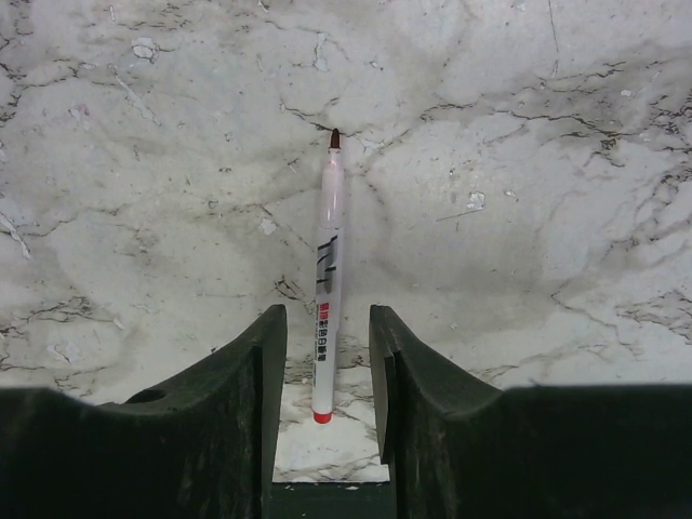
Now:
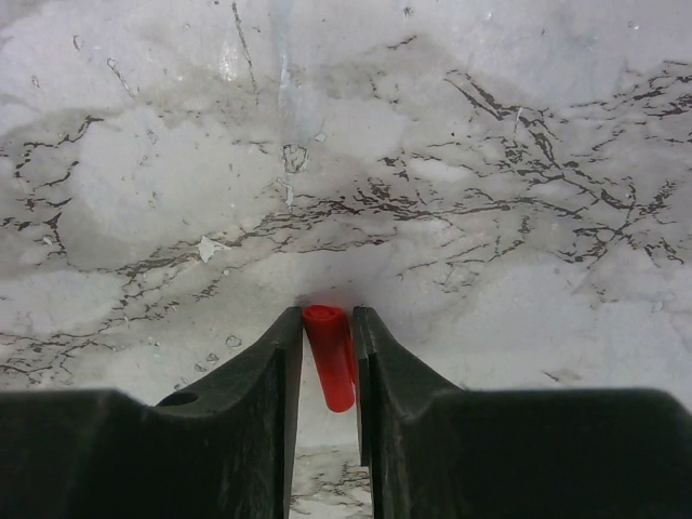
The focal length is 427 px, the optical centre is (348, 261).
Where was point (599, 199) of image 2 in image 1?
out of view
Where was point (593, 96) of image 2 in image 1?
out of view
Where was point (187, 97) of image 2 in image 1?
out of view
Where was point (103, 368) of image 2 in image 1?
out of view
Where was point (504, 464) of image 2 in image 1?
on the gripper
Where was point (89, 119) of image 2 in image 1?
out of view
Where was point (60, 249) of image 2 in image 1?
out of view
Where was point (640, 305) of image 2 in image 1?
out of view
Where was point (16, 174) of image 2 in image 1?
out of view
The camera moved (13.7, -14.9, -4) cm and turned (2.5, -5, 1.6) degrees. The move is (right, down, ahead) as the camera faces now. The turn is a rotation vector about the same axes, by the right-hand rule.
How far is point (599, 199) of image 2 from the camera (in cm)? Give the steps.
Match in image 1: out of view, so can't triangulate
Depth by eye: about 13.2 cm
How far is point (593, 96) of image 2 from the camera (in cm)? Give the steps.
Match in image 1: out of view, so can't triangulate
Depth by eye: about 12.1 cm
